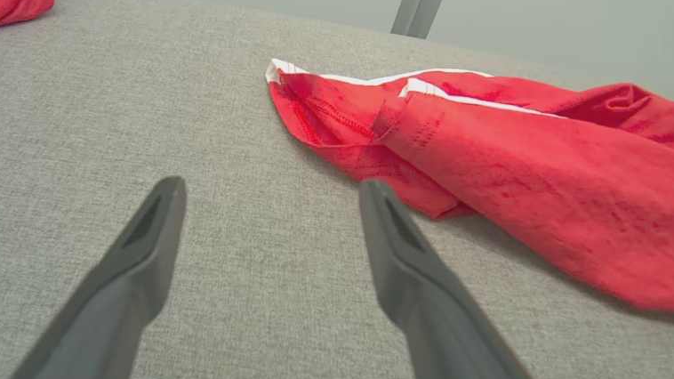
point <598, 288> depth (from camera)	23.9cm
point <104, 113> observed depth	23.2cm
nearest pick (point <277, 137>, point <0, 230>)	Point <0, 230>
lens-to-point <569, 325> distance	22.1cm
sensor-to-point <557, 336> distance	21.4cm
